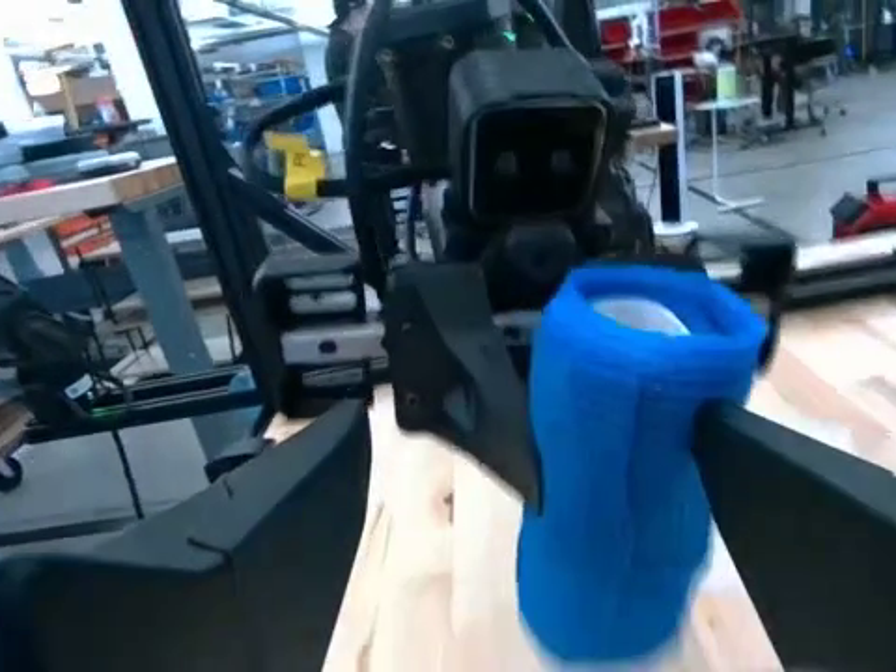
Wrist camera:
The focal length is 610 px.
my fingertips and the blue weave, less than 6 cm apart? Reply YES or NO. YES
